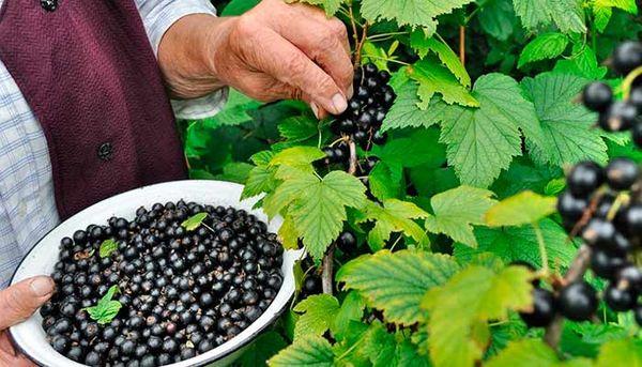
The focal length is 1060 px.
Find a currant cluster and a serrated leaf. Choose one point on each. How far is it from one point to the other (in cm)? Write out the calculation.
Currant cluster: at (363, 113), depth ≈ 80.1 cm
Serrated leaf: at (397, 280), depth ≈ 58.7 cm
Difference in the image plane ≈ 10.7 cm
Depth difference = 80.1 - 58.7 = 21.4 cm
Total distance = √(difference in the image plane² + depth difference²) = √(10.7² + 21.4²) = 23.9 cm
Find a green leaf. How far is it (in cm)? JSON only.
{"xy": [521, 244], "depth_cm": 74.5}
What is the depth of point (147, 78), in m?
1.006
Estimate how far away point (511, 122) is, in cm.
76.9
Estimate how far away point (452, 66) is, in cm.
77.7
